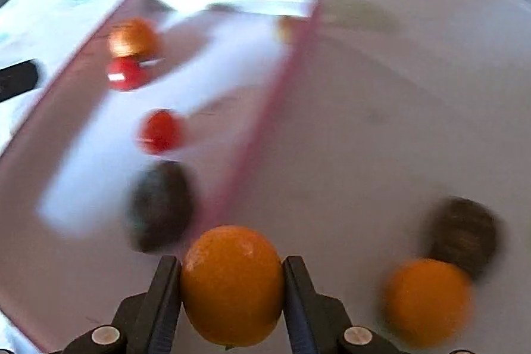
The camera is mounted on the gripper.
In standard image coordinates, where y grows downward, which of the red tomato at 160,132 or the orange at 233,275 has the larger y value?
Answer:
the orange
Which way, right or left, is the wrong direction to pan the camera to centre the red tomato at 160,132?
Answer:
right
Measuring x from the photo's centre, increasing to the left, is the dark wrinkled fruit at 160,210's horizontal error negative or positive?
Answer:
positive
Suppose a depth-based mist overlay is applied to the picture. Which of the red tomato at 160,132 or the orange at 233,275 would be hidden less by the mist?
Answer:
the orange
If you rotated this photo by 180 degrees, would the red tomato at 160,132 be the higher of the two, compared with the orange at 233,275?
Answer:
no
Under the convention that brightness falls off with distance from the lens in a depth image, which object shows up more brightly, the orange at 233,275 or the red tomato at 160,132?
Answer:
the orange
